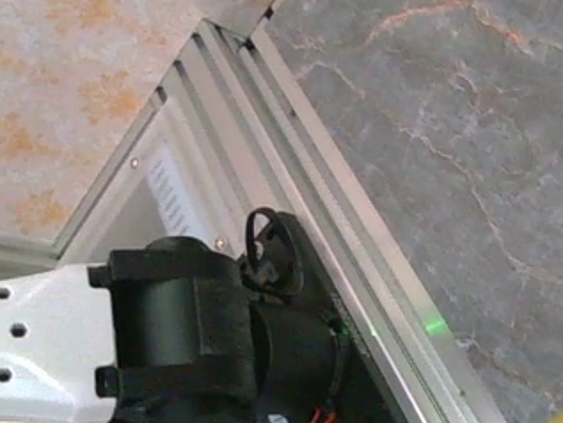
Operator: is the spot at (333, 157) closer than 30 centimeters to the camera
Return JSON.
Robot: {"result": false}
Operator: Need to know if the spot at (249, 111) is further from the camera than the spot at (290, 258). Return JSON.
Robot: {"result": true}
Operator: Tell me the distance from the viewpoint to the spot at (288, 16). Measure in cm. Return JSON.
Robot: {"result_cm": 50.8}
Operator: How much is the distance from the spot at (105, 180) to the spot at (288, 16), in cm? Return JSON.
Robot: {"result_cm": 24.8}
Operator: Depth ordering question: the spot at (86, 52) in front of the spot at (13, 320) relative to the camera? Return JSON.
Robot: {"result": false}
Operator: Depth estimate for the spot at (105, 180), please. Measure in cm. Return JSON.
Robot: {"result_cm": 65.5}
